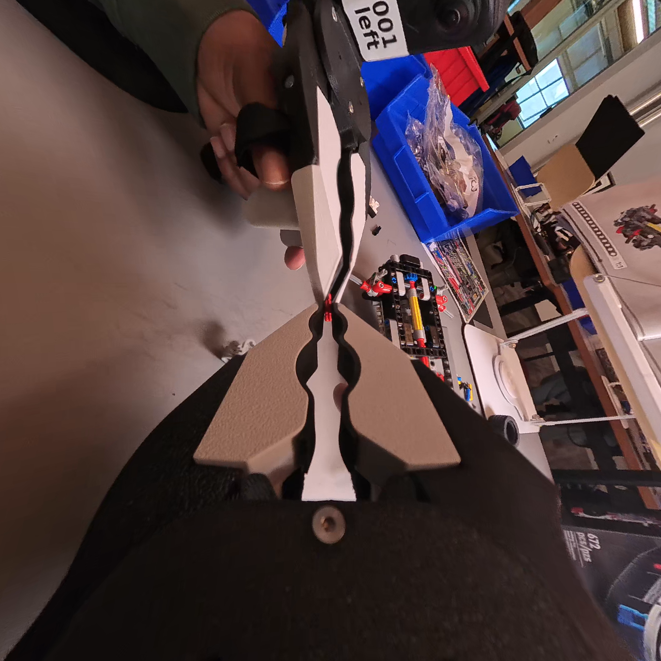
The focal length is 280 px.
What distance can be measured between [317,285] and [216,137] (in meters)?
0.131

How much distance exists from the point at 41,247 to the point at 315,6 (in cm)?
17.7

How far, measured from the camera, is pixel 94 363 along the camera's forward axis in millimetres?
135

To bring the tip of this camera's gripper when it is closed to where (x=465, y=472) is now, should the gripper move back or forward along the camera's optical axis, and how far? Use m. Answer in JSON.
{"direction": "back", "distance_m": 0.091}

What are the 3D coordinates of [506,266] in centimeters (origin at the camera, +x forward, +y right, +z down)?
(169.4, 107.8, -39.0)

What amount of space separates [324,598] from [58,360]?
0.501 ft

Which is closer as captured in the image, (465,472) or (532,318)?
(465,472)

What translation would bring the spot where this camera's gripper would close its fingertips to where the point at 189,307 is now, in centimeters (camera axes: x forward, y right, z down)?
(2.1, -8.8, 0.0)

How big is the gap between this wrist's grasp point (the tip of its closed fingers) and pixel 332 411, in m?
0.102

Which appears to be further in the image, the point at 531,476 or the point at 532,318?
the point at 532,318

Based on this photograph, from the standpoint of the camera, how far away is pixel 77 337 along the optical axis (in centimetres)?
13.4

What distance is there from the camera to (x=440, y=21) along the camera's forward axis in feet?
0.475

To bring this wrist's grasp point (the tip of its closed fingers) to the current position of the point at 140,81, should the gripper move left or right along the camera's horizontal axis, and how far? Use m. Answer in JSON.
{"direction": "left", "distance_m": 0.134}

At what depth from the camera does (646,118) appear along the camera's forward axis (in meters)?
3.474

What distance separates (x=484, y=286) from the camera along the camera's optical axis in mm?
591

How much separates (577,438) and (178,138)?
184.7cm

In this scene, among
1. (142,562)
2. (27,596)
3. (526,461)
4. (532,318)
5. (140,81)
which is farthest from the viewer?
(532,318)

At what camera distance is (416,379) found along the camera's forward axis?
8.7cm

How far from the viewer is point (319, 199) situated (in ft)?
0.443

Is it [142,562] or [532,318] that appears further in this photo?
[532,318]

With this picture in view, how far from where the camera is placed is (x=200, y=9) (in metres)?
0.153

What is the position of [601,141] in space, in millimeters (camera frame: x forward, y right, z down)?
(1444, 1412, -985)

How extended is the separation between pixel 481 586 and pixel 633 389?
429 mm

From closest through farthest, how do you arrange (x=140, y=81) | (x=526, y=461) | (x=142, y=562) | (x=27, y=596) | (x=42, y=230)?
1. (x=142, y=562)
2. (x=526, y=461)
3. (x=27, y=596)
4. (x=42, y=230)
5. (x=140, y=81)

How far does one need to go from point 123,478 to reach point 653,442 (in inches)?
18.72

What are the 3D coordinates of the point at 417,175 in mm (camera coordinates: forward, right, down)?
(401, 126, -224)
